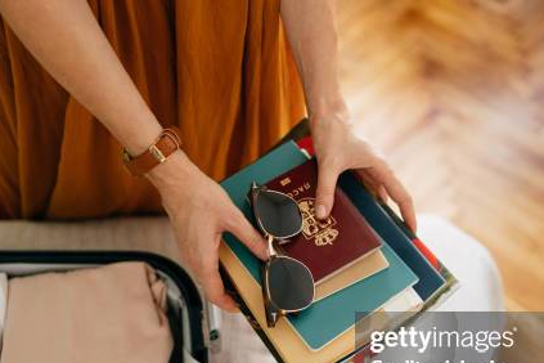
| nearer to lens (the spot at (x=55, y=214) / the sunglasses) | the sunglasses |
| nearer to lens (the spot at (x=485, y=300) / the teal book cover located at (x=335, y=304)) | the teal book cover located at (x=335, y=304) |
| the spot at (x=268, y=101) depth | 1.18m |
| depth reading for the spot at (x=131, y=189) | 1.25m |
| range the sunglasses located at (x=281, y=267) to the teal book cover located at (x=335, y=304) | 0.08m |
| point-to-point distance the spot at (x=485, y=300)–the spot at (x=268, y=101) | 0.44m |
